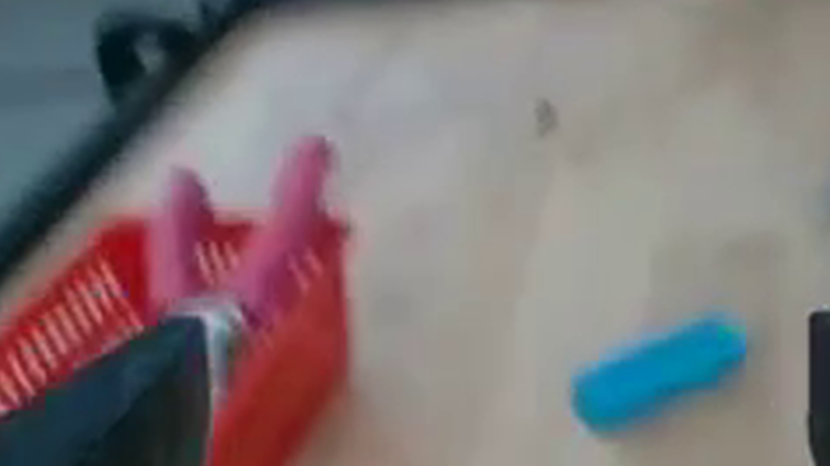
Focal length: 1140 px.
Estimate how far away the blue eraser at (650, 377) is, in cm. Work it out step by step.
Physical size ≈ 6.0 cm
Edge pixels: (576, 411), (741, 336)
Size in the image = √((741 − 576)² + (411 − 336)²) = 181 px
Depth = focal length × physical size / size in the image = 1140 × 6.0 / 181 = 37.8 cm
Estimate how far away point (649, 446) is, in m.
0.348
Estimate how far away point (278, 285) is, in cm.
36.9
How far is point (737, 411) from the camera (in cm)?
35.3
